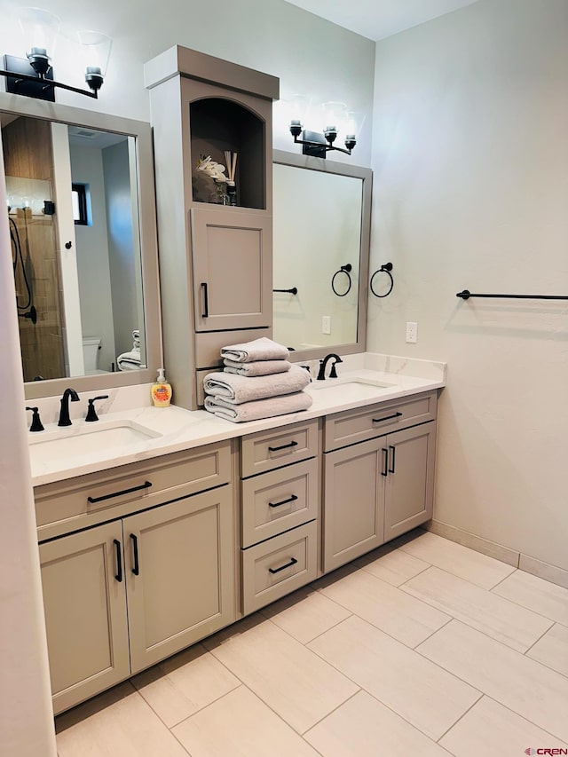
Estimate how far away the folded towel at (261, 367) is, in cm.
219.5
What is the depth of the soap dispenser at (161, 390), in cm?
231.1
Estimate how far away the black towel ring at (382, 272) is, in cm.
311.1
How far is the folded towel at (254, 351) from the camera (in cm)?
222.3
